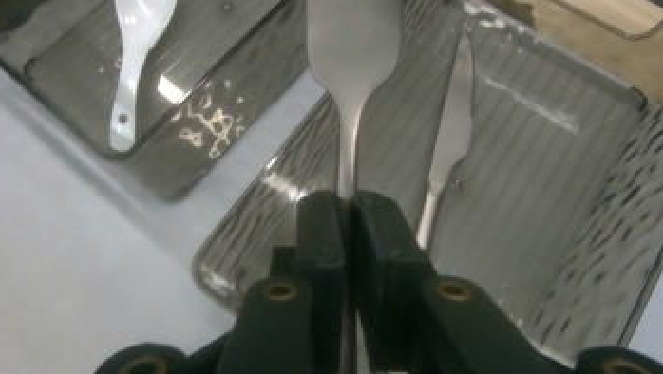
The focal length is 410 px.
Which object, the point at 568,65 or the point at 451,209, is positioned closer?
the point at 451,209

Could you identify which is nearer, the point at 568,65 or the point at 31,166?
the point at 31,166

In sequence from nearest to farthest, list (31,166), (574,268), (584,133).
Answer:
(574,268) < (31,166) < (584,133)

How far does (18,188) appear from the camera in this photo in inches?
9.65

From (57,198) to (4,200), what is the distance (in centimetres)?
3.3

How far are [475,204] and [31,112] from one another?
11.51 inches

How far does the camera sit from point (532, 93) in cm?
28.3

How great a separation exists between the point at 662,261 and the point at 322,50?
17.0 centimetres

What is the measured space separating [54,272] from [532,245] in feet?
0.927

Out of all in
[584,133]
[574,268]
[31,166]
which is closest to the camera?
[574,268]

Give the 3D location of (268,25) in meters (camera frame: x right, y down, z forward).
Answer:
(-0.031, -0.080, 0.204)

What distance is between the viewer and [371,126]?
0.269 metres

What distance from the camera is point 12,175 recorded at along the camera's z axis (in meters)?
0.248

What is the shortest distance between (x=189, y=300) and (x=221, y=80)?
0.408 feet

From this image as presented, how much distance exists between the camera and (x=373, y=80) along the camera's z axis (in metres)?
0.090

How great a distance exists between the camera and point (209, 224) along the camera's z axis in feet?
0.801

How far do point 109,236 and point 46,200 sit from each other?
0.048m

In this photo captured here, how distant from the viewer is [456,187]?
0.259 m

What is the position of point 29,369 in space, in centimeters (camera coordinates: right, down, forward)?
(-16.7, 10.1, 21.4)

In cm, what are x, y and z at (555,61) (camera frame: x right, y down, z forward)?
(15.2, -8.5, 29.1)

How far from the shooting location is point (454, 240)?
0.816 ft

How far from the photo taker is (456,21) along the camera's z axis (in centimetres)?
29.6
